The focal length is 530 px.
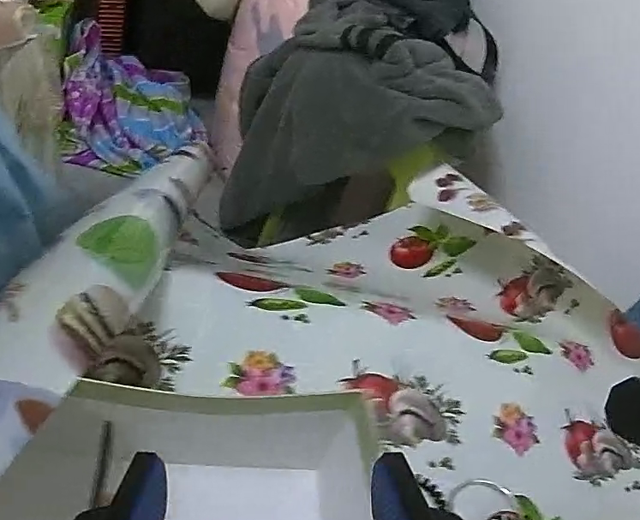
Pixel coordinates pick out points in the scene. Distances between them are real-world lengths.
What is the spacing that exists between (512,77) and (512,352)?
0.669 m

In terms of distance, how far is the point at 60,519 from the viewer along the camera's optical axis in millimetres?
283

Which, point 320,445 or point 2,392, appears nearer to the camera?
point 2,392

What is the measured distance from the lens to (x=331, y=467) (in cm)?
33.3

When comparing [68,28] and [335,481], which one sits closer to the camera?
[335,481]

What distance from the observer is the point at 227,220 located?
1078 mm

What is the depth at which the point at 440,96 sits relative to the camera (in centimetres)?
74.6

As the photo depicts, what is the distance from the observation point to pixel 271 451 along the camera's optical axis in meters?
0.335

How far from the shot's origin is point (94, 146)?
1226 mm

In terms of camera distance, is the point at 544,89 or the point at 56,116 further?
the point at 544,89

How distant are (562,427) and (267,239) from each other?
0.697 metres

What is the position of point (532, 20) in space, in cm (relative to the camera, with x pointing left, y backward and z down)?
(-42.3, -90.8, -48.0)

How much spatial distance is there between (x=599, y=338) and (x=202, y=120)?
45.75 inches

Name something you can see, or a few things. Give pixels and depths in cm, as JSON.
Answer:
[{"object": "white box", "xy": [351, 415], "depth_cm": 30.6}]

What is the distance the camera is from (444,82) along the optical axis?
0.755 meters

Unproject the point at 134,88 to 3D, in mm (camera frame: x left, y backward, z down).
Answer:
(476, -1290, -467)

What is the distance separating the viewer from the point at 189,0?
4.268 ft

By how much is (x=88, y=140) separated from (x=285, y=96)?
634mm
